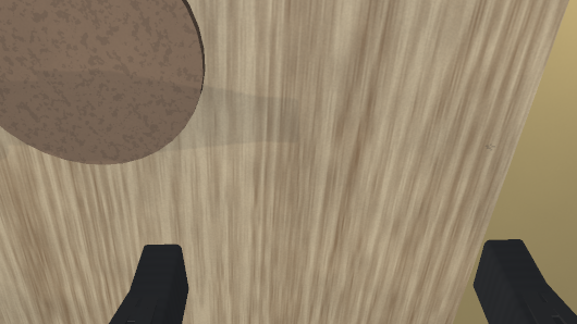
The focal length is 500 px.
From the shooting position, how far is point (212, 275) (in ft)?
0.734

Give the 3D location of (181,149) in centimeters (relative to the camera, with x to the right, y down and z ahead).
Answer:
(-4.0, -0.5, 18.7)

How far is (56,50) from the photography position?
0.162 meters

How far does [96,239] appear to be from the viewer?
21.4 centimetres

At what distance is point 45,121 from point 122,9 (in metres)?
0.054

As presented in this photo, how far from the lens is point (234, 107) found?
0.577 feet

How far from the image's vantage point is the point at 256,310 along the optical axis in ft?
0.773

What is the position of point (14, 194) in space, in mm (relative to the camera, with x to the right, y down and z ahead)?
(-111, 13, 202)

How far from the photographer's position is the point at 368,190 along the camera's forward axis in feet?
0.637

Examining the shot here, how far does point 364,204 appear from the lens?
7.80 inches

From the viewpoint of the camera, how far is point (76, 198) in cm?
20.2

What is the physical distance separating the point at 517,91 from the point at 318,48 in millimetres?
68

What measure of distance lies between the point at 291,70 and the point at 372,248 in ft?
0.285

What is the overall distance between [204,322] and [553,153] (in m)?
0.168
